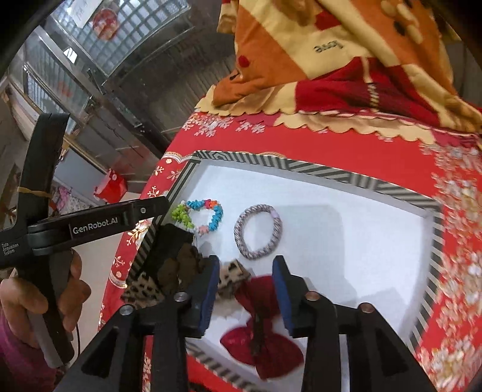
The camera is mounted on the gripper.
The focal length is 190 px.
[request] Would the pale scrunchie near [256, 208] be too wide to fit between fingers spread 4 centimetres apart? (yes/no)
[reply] yes
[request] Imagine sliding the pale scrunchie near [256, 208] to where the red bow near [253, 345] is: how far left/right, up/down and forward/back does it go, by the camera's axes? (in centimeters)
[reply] left 0.6 centimetres, down 12.8 centimetres, back 7.5 centimetres
